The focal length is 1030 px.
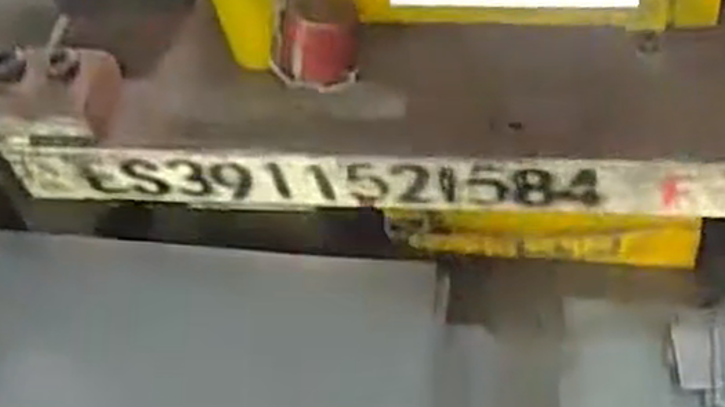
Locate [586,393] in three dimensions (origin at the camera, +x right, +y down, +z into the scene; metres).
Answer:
(0.128, 0.108, 0.592)

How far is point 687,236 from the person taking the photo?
59.4 centimetres

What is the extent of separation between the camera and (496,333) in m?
0.628

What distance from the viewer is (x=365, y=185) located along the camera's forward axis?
1.916 feet

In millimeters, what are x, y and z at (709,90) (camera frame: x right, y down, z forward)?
(188, -61, 543)

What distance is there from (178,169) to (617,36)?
258 mm

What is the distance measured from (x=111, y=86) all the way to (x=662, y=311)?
0.344 metres

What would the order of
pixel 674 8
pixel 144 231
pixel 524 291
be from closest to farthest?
pixel 674 8
pixel 524 291
pixel 144 231

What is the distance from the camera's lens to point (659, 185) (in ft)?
1.762

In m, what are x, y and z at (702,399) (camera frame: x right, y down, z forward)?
(0.190, 0.110, 0.573)

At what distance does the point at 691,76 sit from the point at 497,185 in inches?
4.81

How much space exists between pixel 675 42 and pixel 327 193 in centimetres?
21.3

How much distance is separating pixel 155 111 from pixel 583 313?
0.908 feet

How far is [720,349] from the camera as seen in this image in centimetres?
57.4

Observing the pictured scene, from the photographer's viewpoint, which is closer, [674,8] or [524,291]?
[674,8]

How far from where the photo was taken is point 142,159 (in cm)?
60.1

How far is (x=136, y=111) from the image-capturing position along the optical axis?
59.6 centimetres

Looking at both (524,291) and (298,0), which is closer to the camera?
(298,0)

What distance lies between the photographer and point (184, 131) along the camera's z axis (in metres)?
0.598

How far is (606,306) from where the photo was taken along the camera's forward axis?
2.041ft

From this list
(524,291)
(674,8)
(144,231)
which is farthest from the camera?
(144,231)

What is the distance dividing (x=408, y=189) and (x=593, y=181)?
0.104 meters
